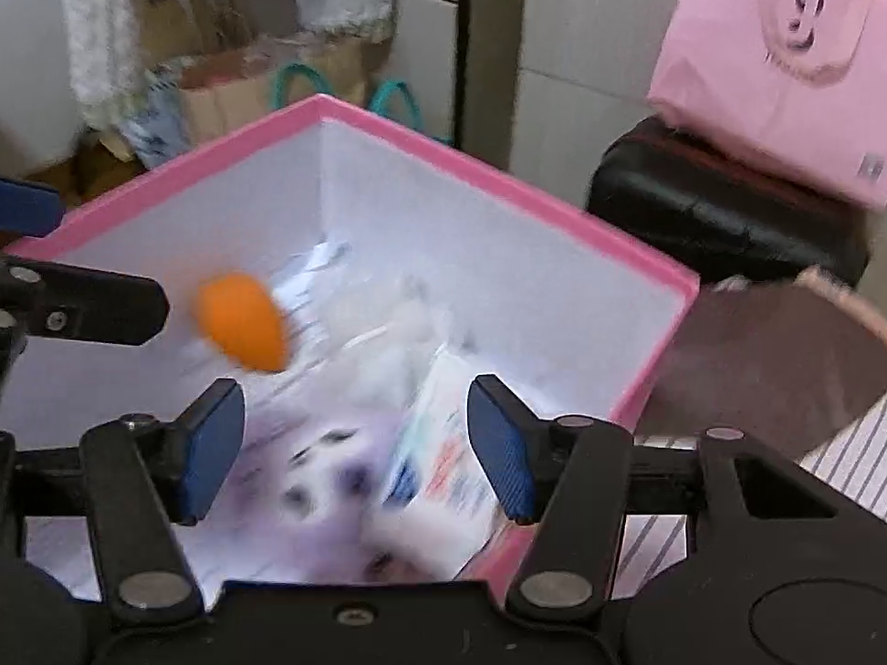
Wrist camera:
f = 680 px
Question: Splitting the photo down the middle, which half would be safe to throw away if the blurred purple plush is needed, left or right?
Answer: Right

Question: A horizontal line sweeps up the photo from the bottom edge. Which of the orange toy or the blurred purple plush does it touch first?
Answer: The blurred purple plush

